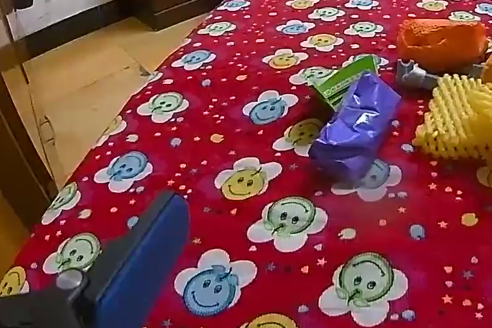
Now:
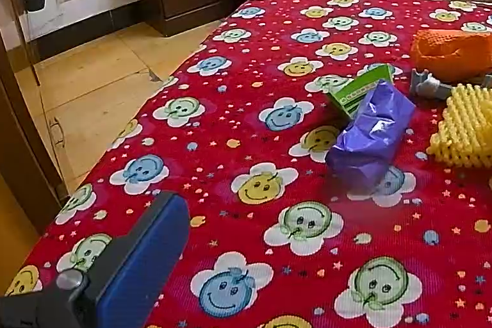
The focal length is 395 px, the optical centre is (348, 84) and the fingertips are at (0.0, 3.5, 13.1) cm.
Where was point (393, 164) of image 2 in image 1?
[378, 156]
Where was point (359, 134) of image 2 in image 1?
[343, 126]
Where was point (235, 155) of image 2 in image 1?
[219, 151]
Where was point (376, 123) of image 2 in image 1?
[360, 115]
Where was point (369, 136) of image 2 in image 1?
[353, 129]
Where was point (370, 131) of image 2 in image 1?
[354, 123]
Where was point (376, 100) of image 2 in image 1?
[360, 92]
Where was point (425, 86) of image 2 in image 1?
[411, 77]
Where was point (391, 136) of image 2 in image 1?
[375, 128]
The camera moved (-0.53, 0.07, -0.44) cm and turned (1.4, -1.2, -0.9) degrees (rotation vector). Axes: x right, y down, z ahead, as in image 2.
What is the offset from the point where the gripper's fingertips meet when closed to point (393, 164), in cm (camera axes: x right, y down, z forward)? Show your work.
Same point in image 1: (378, 156)
Lens distortion: small
Without the rotation = (378, 156) rotated by (-1.4, 1.2, 0.9) degrees = (385, 167)
Disparity in x = 385 − 393 = -8 px, too small to triangulate
Depth by eye ≈ 25.0 cm
Right of the camera = (x − centre x) × depth ÷ focal length = (393 − 348) × 25.0 ÷ 395 = 2.8 cm
Down from the camera = (y − centre y) × depth ÷ focal length = (164 − 84) × 25.0 ÷ 395 = 5.1 cm
Offset = (right, down, depth) − fingertips = (2.8, 5.1, 25.0) − (0.0, 3.5, 13.1) = (2.8, 1.6, 11.9) cm
Between the fingers? no
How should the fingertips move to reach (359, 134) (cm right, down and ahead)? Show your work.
Same point in image 1: (343, 126)
Lens distortion: small
Without the rotation = (343, 126) rotated by (-1.4, 1.2, 0.9) degrees = (351, 136)
Disparity in x = 351 − 359 = -8 px, too small to triangulate
Depth by eye ≈ 24.1 cm
Right of the camera = (x − centre x) × depth ÷ focal length = (359 − 348) × 24.1 ÷ 395 = 0.7 cm
Down from the camera = (y − centre y) × depth ÷ focal length = (134 − 84) × 24.1 ÷ 395 = 3.1 cm
Offset = (right, down, depth) − fingertips = (0.7, 3.1, 24.1) − (0.0, 3.5, 13.1) = (0.7, -0.4, 11.0) cm
Between the fingers? no
